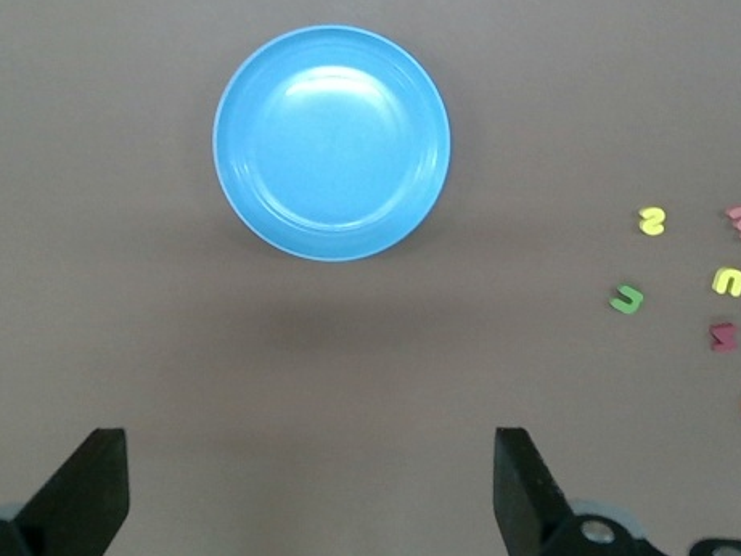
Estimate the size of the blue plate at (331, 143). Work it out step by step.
True size ≈ 19.7 cm
Opposite edges: (331, 26), (331, 261)
Apparent size = 261 − 26 = 235 px
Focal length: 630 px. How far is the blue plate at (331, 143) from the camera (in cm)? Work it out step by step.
Distance from the camera = focal length × true size / apparent size = 630 × 19.7 / 235 = 52.8 cm
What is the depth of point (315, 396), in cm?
58.7
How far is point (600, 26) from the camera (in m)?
0.529
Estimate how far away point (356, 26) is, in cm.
52.8
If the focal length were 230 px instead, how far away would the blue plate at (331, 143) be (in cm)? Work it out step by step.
Distance from the camera = focal length × true size / apparent size = 230 × 19.7 / 235 = 19.3 cm
